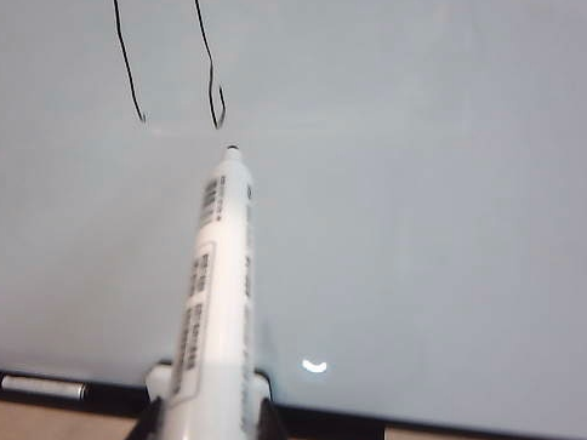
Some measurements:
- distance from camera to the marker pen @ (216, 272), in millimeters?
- 119 mm
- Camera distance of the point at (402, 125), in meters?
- 0.406 m
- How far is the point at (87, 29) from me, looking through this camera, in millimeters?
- 415 mm
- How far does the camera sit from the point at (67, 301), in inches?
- 22.6 in
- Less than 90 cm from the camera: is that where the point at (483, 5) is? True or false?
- true
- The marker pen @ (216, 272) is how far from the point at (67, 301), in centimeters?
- 51.0 cm
